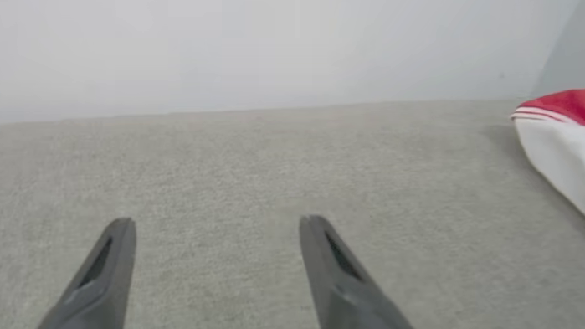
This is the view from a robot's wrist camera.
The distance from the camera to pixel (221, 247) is 0.20 metres.
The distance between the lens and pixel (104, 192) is 0.22 metres.
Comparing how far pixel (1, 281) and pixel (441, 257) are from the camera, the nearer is pixel (1, 281).
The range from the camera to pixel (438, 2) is 0.55 metres.
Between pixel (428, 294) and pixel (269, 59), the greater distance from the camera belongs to pixel (269, 59).
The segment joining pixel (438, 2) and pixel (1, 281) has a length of 0.56 metres.
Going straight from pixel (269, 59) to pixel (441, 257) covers 0.34 metres.
